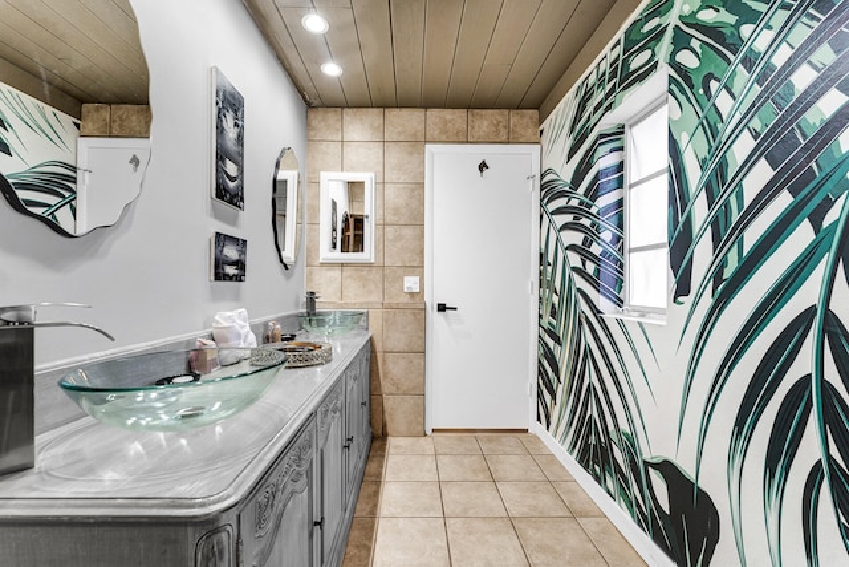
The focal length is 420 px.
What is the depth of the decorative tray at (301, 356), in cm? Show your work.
Edge pixels: (271, 346), (331, 345)
Real span: about 23.9 cm
Span in pixels = sqrt((331 - 271)^2 + (346 - 345)^2) = 60 px
Distance = focal length * real span / span in pixels = 420 * 23.9 / 60 = 167.3 cm
